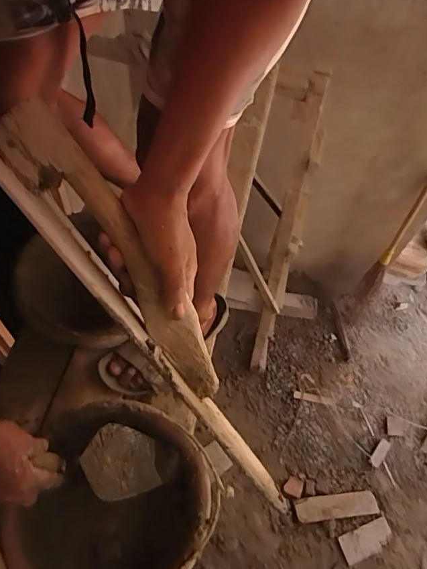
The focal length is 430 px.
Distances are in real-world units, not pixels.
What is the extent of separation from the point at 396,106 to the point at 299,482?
213.4cm

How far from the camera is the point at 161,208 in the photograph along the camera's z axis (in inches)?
14.59

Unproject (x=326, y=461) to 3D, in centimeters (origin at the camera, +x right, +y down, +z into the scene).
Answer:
(69.1, 109.0, 270.4)

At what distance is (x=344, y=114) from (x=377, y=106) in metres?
0.15

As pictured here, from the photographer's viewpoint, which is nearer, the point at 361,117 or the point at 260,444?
the point at 361,117

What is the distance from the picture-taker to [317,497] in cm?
259.4

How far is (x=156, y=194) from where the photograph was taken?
1.226 feet

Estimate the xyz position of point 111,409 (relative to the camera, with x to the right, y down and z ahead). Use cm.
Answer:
(-14.2, 17.4, 59.6)

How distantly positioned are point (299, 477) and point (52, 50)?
266.1 cm

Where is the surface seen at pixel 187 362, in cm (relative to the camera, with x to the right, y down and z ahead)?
(-2.5, 7.4, 41.1)

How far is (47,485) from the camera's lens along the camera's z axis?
0.52 metres

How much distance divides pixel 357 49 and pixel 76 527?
2.02m

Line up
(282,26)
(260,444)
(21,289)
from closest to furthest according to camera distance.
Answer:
(282,26)
(21,289)
(260,444)

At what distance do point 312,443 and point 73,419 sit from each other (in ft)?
8.03

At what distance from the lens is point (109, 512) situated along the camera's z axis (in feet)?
1.97

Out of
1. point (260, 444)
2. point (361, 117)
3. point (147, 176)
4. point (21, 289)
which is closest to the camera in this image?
point (147, 176)

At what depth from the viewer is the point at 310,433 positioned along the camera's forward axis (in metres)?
2.78

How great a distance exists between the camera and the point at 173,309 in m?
0.39

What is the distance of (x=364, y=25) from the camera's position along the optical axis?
5.880ft

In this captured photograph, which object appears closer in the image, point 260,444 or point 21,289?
point 21,289

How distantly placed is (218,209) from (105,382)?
416 millimetres

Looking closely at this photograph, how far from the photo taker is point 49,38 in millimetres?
545
